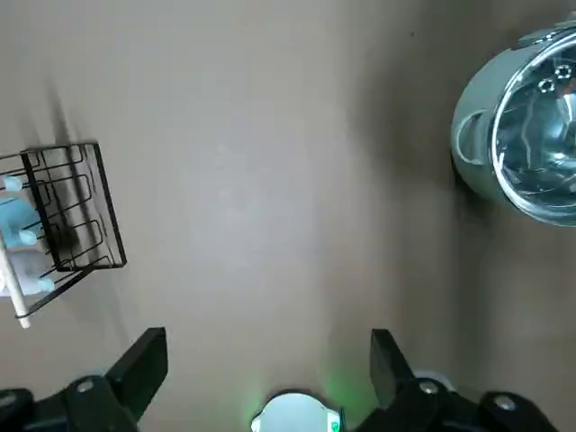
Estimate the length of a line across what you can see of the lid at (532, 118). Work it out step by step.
Real size ≈ 19.8 cm
Edge pixels: (532, 58), (532, 216)
Size in the image = 216 - 58 = 158 px
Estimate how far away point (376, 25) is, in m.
0.52
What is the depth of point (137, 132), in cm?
58.3
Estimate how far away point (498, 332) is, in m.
0.66
